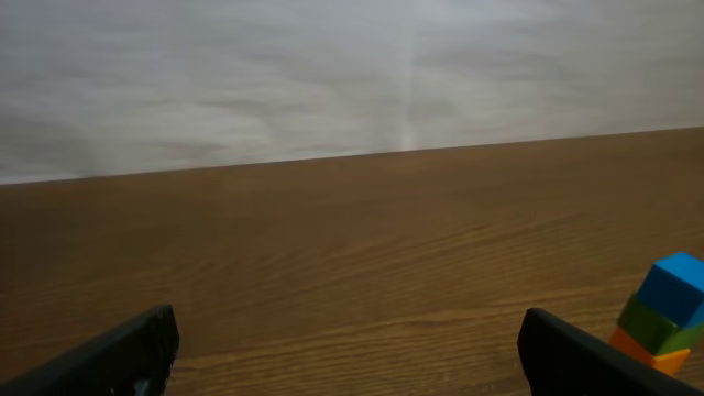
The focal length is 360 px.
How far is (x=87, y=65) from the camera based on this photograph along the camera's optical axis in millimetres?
504

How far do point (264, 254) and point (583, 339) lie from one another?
0.363 metres

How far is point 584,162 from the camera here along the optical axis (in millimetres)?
642

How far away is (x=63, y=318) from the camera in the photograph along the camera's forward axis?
326mm

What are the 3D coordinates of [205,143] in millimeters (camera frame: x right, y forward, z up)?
(-234, 601, 93)

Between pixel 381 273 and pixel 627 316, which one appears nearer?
pixel 627 316

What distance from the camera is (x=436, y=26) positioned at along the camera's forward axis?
58.5 centimetres

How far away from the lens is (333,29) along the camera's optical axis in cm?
55.5

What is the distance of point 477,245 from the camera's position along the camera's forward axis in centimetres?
42.4

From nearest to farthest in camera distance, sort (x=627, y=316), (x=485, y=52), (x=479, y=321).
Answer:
(x=627, y=316), (x=479, y=321), (x=485, y=52)

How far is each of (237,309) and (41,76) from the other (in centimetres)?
45.8

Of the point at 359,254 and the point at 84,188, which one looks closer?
the point at 359,254

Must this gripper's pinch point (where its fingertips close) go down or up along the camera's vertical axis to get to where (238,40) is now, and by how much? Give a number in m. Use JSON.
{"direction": "up", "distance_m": 0.274}

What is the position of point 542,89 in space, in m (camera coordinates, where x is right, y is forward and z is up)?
(0.382, 0.681, 0.210)

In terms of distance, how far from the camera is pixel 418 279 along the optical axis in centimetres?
37.2

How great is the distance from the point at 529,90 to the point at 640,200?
0.900 feet

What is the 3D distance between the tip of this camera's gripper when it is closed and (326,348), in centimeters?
22.2

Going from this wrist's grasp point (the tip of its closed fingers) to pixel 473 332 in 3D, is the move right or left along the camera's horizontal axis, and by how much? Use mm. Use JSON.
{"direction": "right", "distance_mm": 113}

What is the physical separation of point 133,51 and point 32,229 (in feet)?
0.904

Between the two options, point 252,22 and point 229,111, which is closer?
point 252,22

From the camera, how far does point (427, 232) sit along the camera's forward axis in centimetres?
44.7

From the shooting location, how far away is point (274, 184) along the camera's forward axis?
56.5 centimetres

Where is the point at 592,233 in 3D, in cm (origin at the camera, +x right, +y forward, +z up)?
(31.3, 44.5, -4.4)

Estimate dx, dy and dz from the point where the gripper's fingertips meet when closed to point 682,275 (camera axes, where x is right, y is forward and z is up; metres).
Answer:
(0.197, 0.110, -0.009)

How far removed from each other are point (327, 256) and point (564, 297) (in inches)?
9.69

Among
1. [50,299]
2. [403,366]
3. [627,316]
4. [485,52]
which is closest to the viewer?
[627,316]

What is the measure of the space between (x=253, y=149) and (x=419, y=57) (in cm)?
32.5
